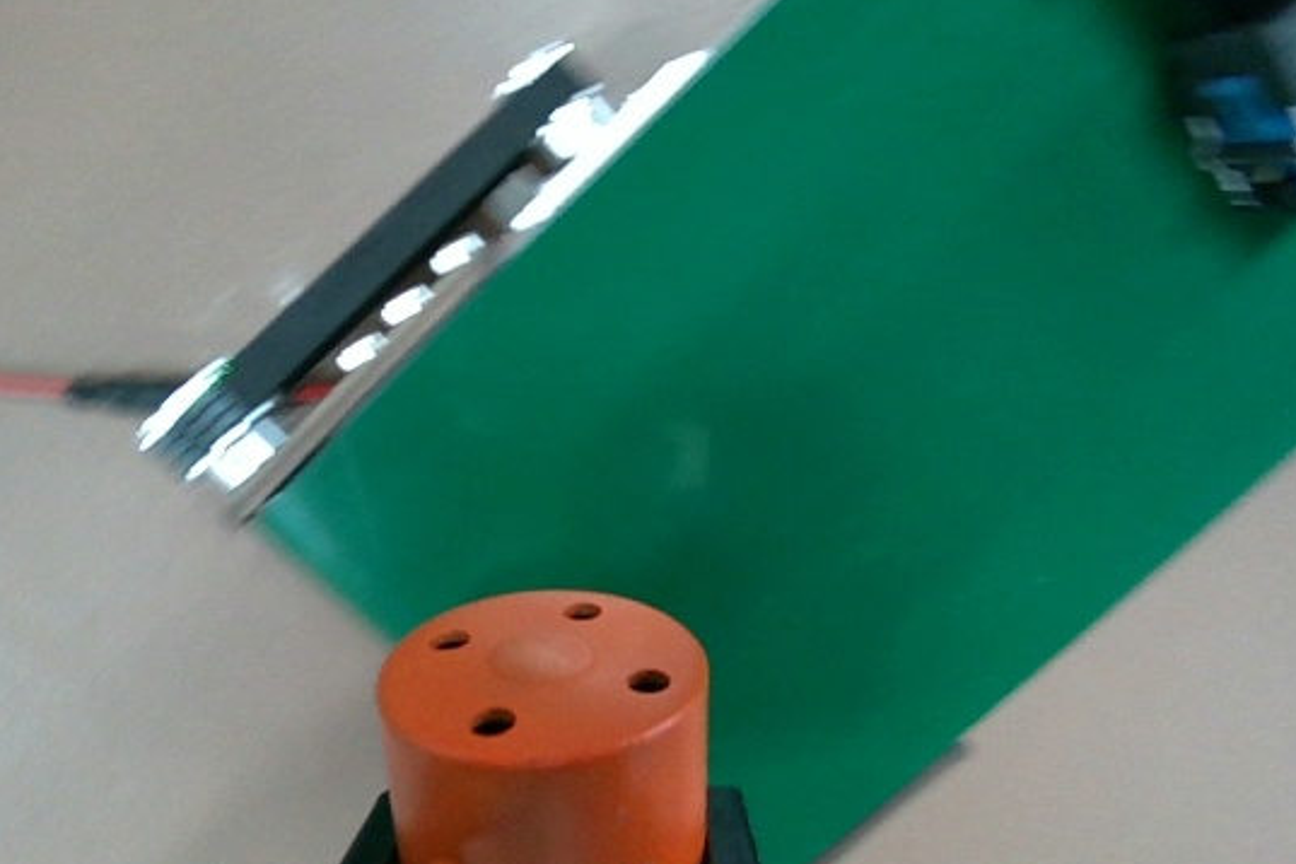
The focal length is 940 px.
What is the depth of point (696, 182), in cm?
18.3
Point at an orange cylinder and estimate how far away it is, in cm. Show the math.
Position in the image: (546, 715)
Edge pixels: (397, 822), (703, 822)
Size in pixels = 703 - 397 = 306 px
Real size ≈ 4.1 cm
Distance from the camera = focal length · real size / size in pixels = 940 · 4.1 / 306 = 12.6 cm
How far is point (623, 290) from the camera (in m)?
0.188
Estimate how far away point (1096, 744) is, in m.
0.302
